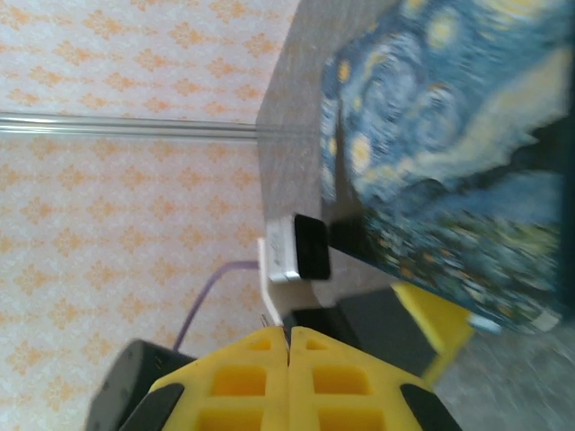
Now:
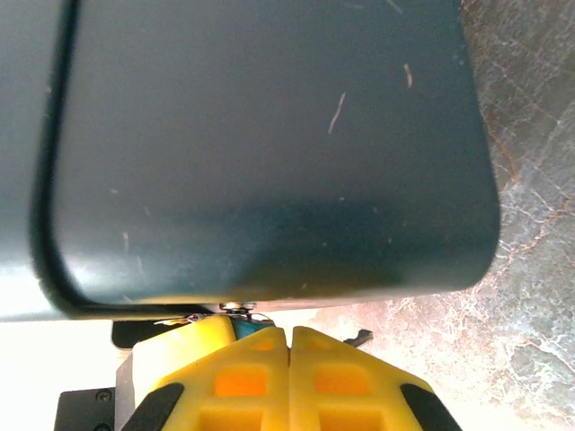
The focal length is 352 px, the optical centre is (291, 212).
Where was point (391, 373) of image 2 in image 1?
on the gripper
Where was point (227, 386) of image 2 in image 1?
moved
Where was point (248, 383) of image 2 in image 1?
moved
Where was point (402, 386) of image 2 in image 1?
on the gripper
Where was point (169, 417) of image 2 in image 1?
on the gripper
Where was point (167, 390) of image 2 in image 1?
on the gripper
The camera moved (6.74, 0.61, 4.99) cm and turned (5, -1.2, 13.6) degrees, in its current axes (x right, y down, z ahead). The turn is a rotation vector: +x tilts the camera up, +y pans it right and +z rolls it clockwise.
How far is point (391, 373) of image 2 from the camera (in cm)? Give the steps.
Match in image 1: it moves with the camera, so can't triangulate
Depth by eye ≈ 6.7 cm
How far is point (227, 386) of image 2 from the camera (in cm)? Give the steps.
Match in image 1: it moved, so can't triangulate
Depth by eye ≈ 7.2 cm
